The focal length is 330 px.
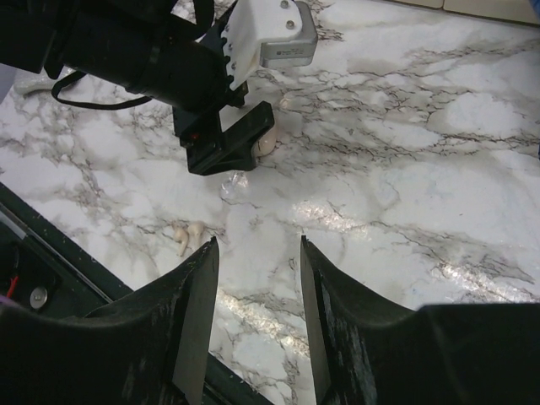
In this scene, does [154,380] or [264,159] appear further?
[264,159]

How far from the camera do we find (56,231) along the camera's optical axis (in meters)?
0.47

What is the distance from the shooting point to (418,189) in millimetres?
314

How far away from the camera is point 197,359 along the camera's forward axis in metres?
0.11

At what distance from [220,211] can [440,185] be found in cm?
23.0

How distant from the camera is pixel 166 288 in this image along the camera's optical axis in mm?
92

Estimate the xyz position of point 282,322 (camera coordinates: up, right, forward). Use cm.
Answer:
(-11.7, 1.0, 32.6)

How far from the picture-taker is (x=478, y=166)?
30.0 cm

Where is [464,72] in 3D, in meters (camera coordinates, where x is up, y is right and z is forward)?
(0.131, 0.191, 0.326)

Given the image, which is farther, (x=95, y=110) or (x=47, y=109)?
(x=47, y=109)

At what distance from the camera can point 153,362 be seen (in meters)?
0.07

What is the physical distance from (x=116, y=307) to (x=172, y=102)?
231 mm

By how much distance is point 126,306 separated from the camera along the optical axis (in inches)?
3.07

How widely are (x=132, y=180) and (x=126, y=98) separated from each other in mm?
136

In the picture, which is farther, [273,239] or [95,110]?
[95,110]

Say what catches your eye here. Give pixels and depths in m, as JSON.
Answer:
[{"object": "case", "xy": [268, 143], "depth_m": 0.361}]

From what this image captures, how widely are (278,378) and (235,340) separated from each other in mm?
56

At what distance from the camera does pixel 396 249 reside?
307mm
